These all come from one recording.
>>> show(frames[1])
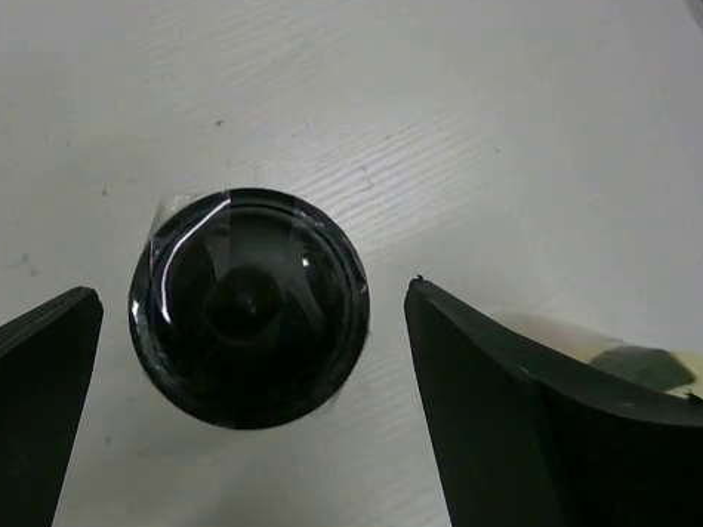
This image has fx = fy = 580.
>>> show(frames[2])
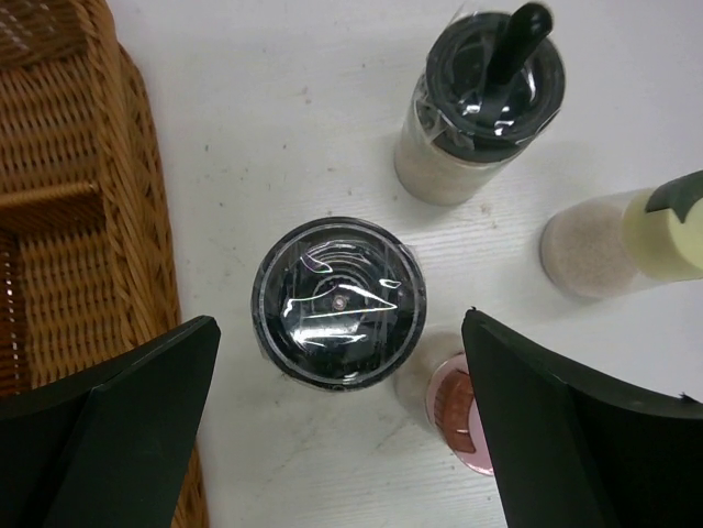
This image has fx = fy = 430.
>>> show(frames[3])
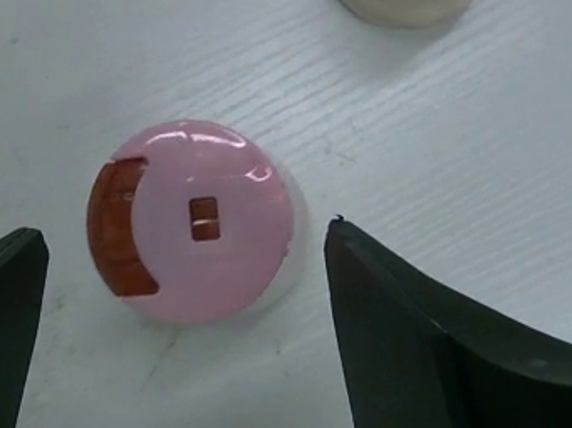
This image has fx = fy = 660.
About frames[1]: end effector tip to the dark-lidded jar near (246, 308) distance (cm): 3.8
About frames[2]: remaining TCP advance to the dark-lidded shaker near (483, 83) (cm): 9.8
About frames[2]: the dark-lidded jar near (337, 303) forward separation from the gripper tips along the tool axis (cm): 1.0
